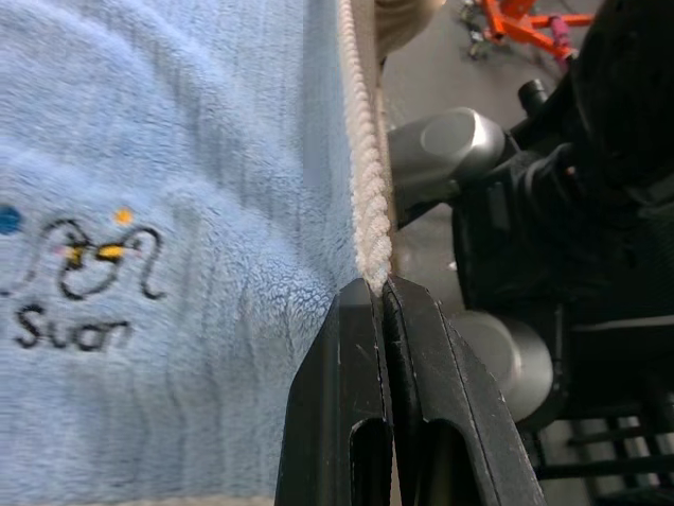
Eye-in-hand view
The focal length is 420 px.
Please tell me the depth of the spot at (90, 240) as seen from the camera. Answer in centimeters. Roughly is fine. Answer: 12
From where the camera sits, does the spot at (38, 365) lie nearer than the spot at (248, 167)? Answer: yes
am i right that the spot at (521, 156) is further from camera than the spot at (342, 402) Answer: yes
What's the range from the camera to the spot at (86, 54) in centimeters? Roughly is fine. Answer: 15
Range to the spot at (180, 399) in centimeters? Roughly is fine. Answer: 11
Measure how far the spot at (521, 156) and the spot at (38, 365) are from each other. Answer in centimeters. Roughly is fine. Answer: 37
